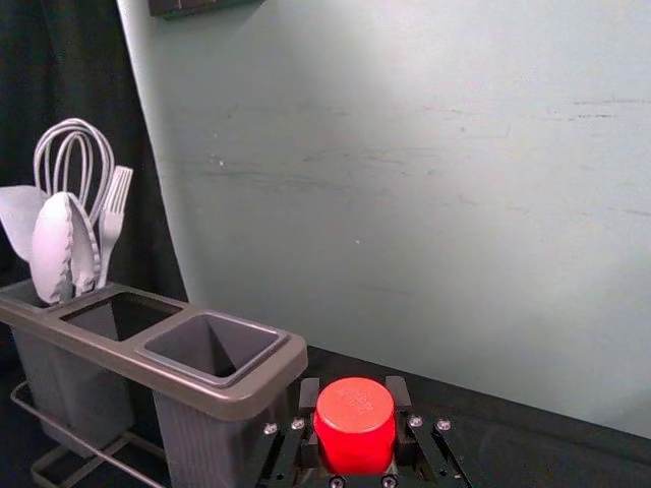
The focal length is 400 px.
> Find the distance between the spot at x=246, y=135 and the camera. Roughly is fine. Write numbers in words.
Thirty-two inches.
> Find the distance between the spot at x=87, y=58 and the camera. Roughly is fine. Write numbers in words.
Thirty-one inches.
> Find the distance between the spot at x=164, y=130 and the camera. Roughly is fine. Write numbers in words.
Thirty-six inches.
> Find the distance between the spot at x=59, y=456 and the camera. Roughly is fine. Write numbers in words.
Thirteen inches.
